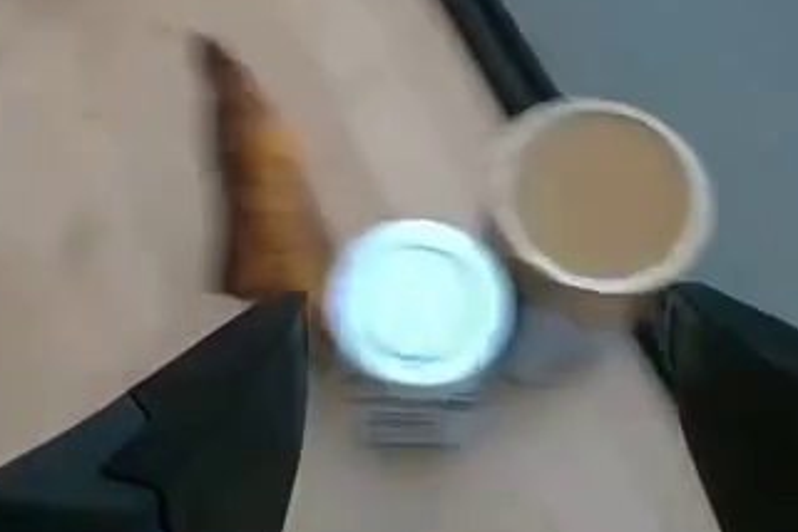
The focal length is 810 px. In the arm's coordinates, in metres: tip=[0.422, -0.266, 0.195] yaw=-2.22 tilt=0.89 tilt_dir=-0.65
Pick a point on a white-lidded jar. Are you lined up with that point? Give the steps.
White-lidded jar: at (418, 284)
Where the gripper would land if lowered straight down: (434, 525)
Offset right in the image ~ -0.007 m
Offset up in the image ~ 0.044 m
Image right, in the arm's axes = (cos(yaw), sin(yaw)) = (cos(-2.22), sin(-2.22)) = (-0.605, -0.797)
Image up, in the arm's axes = (-sin(yaw), cos(yaw)) = (0.797, -0.605)
Move = offset right * image right + offset up * image up = -0.007 * (-0.605, -0.797) + 0.044 * (0.797, -0.605) = (0.039, -0.021) m
Goal = tip + move = (0.422, -0.266) + (0.039, -0.021) = (0.461, -0.287) m
Distance to move = sqrt(0.039**2 + (-0.021)**2) = 0.044 m
Lined up (within 0.02 m)? 0.044 >= 0.02, so no
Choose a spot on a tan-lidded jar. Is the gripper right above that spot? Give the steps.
Tan-lidded jar: at (602, 197)
Where the gripper would land if lowered straight down: (434, 525)
Offset right in the image ~ 0.043 m
Offset up in the image ~ 0.068 m
Image right, in the arm's axes = (cos(yaw), sin(yaw)) = (cos(-2.22), sin(-2.22)) = (-0.605, -0.797)
Image up, in the arm's axes = (-sin(yaw), cos(yaw)) = (0.797, -0.605)
Move = offset right * image right + offset up * image up = 0.043 * (-0.605, -0.797) + 0.068 * (0.797, -0.605) = (0.028, -0.075) m
Goal = tip + move = (0.422, -0.266) + (0.028, -0.075) = (0.450, -0.341) m
Distance to move = sqrt(0.028**2 + (-0.075)**2) = 0.080 m
Lined up (within 0.02 m)? 0.080 >= 0.02, so no
